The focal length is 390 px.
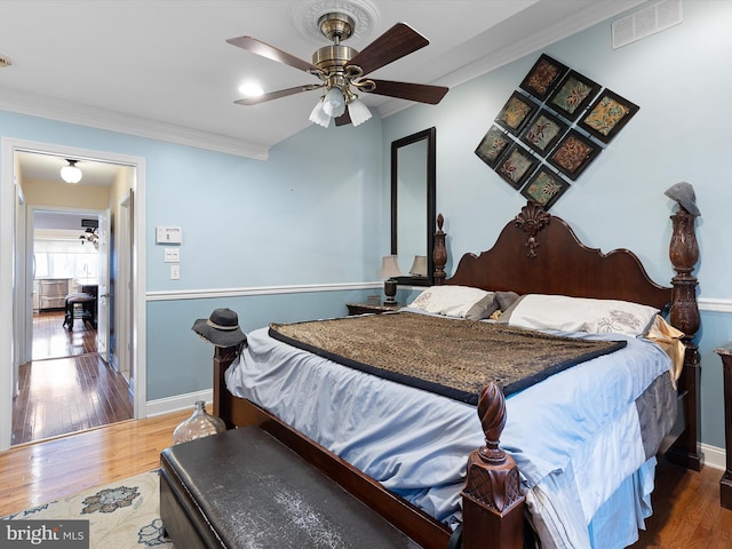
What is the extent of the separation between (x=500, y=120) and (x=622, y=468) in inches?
112

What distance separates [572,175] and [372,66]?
1.91 metres

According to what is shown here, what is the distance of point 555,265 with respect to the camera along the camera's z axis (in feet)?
9.73

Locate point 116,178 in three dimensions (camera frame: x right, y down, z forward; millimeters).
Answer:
(-3033, -1159, 4707)

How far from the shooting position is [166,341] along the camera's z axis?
321cm

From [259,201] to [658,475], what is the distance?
3576 millimetres

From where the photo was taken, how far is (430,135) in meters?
3.99

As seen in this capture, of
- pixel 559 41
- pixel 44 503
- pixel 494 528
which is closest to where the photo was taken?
pixel 494 528

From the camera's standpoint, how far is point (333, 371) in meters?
1.67

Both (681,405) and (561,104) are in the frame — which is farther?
(561,104)

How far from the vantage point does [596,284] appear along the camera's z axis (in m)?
2.75

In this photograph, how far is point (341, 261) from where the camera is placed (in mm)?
4312

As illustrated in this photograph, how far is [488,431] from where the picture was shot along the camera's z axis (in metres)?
0.97

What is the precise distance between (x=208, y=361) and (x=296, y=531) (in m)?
2.57

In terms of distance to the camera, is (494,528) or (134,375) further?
(134,375)

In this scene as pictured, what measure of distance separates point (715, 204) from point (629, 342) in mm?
1076

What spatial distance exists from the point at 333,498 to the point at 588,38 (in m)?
3.40

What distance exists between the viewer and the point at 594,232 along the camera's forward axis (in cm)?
285

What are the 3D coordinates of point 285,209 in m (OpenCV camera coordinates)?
(-0.80, -0.64, 3.86)

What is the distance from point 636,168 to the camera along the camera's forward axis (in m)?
2.64

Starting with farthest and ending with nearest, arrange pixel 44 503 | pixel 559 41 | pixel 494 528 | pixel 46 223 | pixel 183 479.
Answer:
pixel 46 223 > pixel 559 41 > pixel 44 503 > pixel 183 479 > pixel 494 528

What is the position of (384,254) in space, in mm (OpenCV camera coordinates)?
(224, -238, 4613)

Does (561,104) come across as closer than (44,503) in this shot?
No
